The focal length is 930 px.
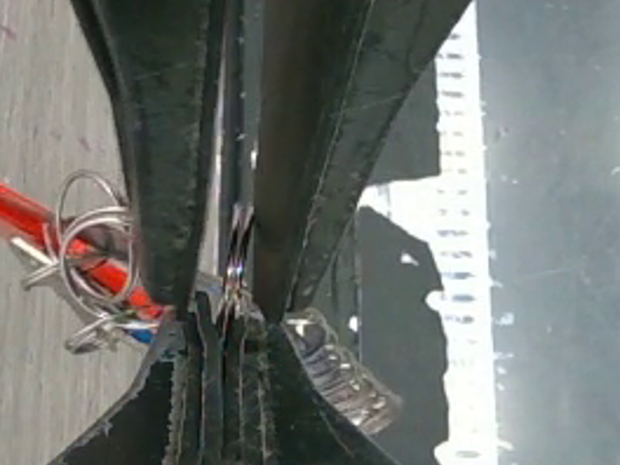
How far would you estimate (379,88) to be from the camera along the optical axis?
100 millimetres

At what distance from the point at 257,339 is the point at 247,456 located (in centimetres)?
3.8

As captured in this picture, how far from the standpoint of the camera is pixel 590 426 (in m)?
0.467

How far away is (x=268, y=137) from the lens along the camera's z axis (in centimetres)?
11.0

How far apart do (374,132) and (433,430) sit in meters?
0.368

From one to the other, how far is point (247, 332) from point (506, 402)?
36.0 cm

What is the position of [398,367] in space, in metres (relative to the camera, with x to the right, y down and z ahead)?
(0.043, 0.066, 0.458)

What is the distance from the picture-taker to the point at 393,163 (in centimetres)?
48.1

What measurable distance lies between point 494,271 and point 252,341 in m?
0.369

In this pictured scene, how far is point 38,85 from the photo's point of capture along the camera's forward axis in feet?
1.518

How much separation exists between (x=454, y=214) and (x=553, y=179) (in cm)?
5.8

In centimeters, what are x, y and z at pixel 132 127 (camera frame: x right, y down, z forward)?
(-1.9, -1.1, 9.9)

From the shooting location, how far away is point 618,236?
0.491 m

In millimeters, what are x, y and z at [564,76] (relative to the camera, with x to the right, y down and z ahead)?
(137, -85, 507)

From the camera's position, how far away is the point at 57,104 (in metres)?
0.462

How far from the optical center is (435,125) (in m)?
0.489

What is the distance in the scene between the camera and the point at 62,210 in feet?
1.445

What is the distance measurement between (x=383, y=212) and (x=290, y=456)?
39.2 centimetres
